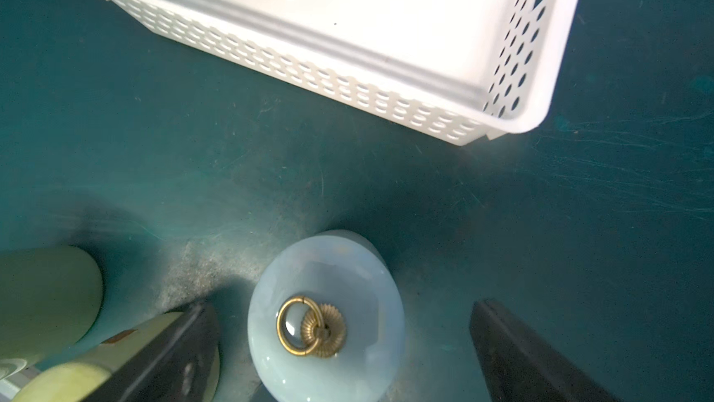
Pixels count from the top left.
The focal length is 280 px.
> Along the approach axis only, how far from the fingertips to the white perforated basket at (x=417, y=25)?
22.4 centimeters
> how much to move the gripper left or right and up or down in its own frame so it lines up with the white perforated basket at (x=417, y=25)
7.1 centimeters right, then 8.3 centimeters up
